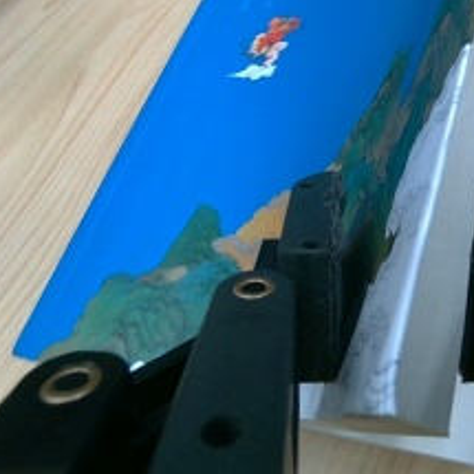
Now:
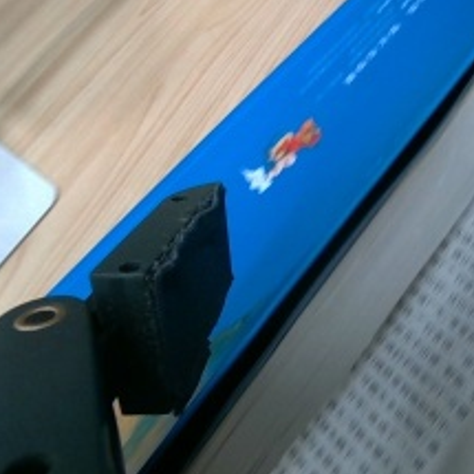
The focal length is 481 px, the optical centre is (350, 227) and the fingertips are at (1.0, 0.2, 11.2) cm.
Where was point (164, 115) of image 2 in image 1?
[93, 98]
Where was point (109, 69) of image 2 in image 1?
[14, 62]
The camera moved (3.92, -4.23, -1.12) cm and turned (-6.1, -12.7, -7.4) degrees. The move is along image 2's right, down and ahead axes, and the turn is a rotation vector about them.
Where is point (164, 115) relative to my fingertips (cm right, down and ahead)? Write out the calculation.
Same point in image 1: (93, 98)
Lens distortion: small
With the camera's turn undone = (93, 98) rotated by (6.1, 12.7, 7.4) degrees = (231, 30)
Shift in y = 30 - 115 = -85 px
Pixels from centre = 30 - 227 = -197 px
Depth = (focal length * move down - pixels from centre * move ahead) / shift = (481 * (-4.23) - (-197) * (-1.12)) / (-85) = (-2034.63 - 220.64) / (-85) = -2255.27 / (-85) = 26.5 cm
Right of the camera ~ -10.4 cm
Down from the camera ~ -6.2 cm
From the fingertips = (right, down, depth) - fingertips = (-10.4, -6.2, 26.5) - (1.0, 0.2, 11.2) = (-11.4, -6.4, 15.3) cm
Is that point where the fingertips would close? no
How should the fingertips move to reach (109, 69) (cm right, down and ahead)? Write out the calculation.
Same point in image 1: (14, 62)
Lens distortion: small
With the camera's turn undone = (14, 62) rotated by (6.1, 12.7, 7.4) degrees = (167, -8)
Shift in y = -8 - 69 = -77 px
Pixels from centre = -8 - 227 = -235 px
Depth = (focal length * move down - pixels from centre * move ahead) / shift = (481 * (-4.23) - (-235) * (-1.12)) / (-77) = (-2034.63 - 263.2) / (-77) = -2297.83 / (-77) = 29.8 cm
Right of the camera ~ -15.2 cm
Down from the camera ~ -9.9 cm
From the fingertips = (right, down, depth) - fingertips = (-15.2, -9.9, 29.8) - (1.0, 0.2, 11.2) = (-16.2, -10.1, 18.6) cm
Is that point where the fingertips would close? no
